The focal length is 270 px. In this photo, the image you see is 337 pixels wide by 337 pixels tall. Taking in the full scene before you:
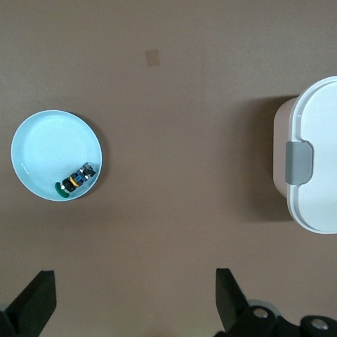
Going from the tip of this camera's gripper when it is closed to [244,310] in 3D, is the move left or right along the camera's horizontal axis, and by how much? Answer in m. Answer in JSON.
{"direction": "right", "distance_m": 0.050}

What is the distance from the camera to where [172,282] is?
61.2 cm

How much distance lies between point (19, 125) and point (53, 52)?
15.8 centimetres

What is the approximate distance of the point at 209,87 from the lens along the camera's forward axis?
53.2cm

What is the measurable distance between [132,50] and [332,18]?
0.369 meters

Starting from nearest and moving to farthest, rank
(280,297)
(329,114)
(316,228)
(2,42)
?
(329,114) → (316,228) → (2,42) → (280,297)

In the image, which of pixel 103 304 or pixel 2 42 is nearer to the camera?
pixel 2 42

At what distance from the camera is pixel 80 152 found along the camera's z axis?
550 mm

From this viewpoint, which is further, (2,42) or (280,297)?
(280,297)

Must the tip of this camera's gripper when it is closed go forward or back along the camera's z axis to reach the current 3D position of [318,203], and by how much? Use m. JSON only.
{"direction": "forward", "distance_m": 0.269}

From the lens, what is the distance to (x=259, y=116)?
54.3 cm

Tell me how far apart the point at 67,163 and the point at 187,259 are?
33.2 centimetres

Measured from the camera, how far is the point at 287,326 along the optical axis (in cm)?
10.4

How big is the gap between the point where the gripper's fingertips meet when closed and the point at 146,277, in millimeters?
482

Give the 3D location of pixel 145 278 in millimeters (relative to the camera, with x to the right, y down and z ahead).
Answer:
(-52, 249, 609)

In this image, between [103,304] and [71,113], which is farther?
[103,304]

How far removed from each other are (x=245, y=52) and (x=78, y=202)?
1.476 feet

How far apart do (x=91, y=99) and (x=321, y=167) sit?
42.2 cm

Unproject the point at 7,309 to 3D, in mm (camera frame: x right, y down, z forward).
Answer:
(-68, 60, 110)

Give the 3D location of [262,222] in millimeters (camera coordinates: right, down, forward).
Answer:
(199, 114, 586)

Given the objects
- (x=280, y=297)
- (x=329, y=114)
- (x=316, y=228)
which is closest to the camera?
(x=329, y=114)

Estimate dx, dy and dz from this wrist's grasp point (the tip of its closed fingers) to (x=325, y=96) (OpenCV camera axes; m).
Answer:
(0.243, -0.166, 0.234)

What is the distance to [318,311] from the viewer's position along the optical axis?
2.059 feet

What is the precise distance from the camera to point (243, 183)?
0.569 meters

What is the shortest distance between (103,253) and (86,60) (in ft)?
1.332

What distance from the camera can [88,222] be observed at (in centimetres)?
58.2

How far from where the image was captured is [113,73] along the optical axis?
0.523 meters
